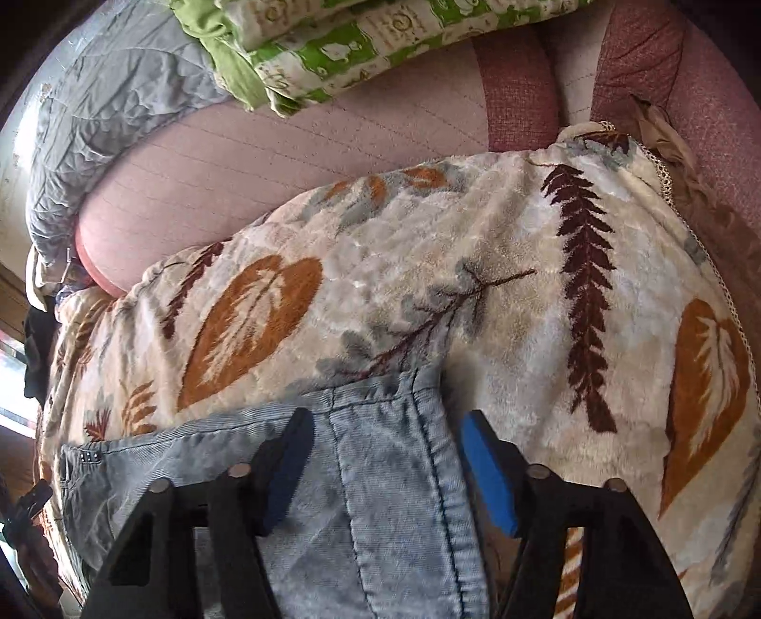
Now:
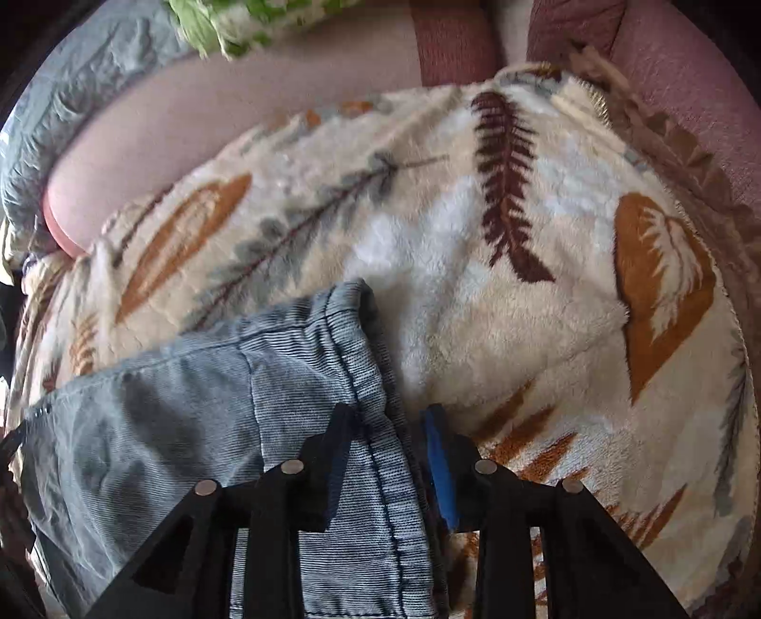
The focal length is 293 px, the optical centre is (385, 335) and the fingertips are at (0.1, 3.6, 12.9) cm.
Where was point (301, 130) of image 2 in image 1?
[366, 203]
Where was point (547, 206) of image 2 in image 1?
[622, 336]
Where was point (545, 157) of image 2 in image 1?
[622, 266]
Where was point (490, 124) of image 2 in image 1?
[571, 221]
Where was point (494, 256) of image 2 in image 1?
[575, 401]
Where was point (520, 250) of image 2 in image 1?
[595, 396]
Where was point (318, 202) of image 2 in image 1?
[407, 323]
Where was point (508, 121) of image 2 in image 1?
[586, 215]
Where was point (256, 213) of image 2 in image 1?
[334, 319]
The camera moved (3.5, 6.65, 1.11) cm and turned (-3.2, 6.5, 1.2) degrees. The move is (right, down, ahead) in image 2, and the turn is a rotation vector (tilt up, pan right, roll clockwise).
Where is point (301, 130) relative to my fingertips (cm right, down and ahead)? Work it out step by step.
In image 1: (366, 203)
Lens distortion: too large to triangulate
Estimated depth ~ 22.2 cm
Right of the camera ~ -8.1 cm
Down from the camera ~ -19.7 cm
Offset = (right, down, depth) - fingertips = (-8.1, -19.7, 22.2) - (0.1, 3.6, 12.9) = (-8.2, -23.3, 9.3) cm
Between the fingers? no
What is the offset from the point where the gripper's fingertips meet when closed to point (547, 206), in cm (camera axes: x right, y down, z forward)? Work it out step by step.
In image 1: (622, 336)
Lens distortion: too large to triangulate
Estimated depth ~ 14.3 cm
Right of the camera ~ 9.7 cm
Down from the camera ~ -7.7 cm
Offset = (right, down, depth) - fingertips = (9.7, -7.7, 14.3) - (0.1, 3.6, 12.9) = (9.6, -11.3, 1.4) cm
Between the fingers? no
